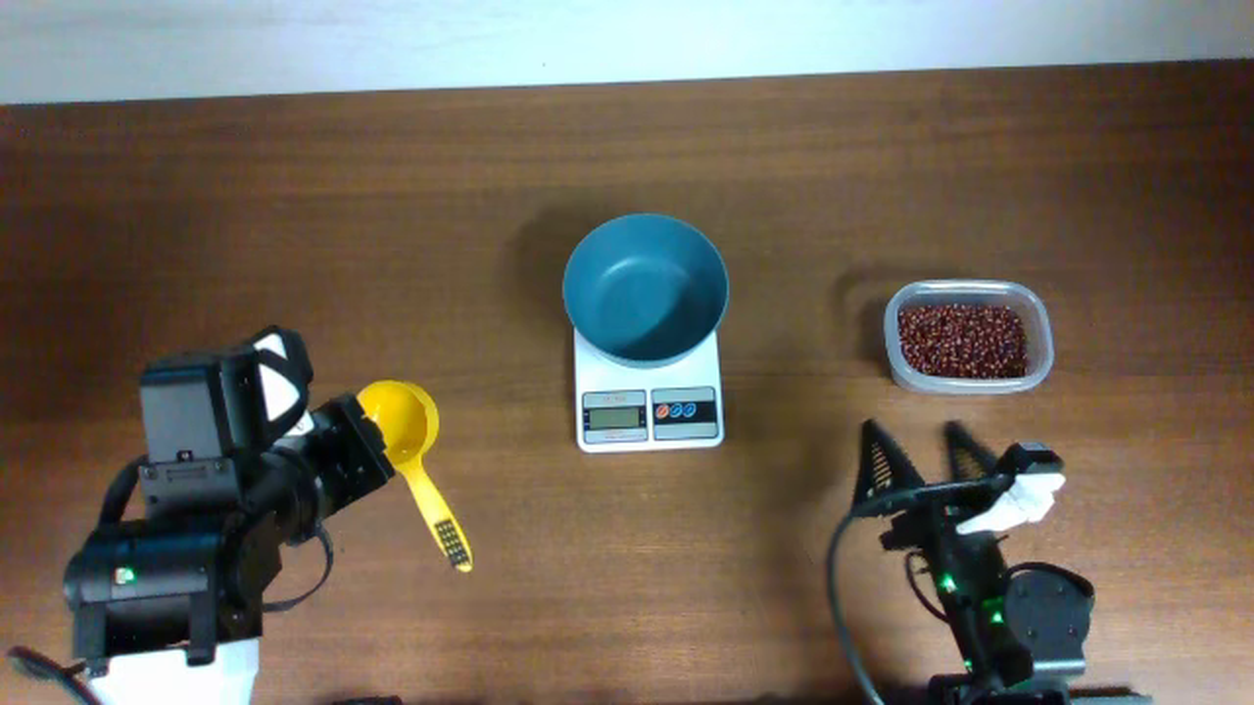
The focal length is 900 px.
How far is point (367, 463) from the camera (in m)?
0.592
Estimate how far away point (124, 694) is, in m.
0.410
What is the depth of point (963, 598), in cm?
68.1
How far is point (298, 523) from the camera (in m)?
0.548
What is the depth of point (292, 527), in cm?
54.0
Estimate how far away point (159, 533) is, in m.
0.433
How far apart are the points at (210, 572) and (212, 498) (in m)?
0.065
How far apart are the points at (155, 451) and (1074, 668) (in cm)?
57.1
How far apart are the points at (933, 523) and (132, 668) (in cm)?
53.2
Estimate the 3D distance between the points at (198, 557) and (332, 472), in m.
0.160
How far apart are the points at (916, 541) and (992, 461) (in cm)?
10.1
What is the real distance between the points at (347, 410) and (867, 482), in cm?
41.0
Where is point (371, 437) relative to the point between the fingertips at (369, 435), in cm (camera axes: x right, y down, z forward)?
0.5, 0.0, -1.1
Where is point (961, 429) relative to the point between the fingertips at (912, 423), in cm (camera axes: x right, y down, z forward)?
4.6, 0.6, 1.2
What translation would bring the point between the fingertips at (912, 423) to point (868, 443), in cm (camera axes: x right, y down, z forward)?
-4.5, 1.4, -3.0
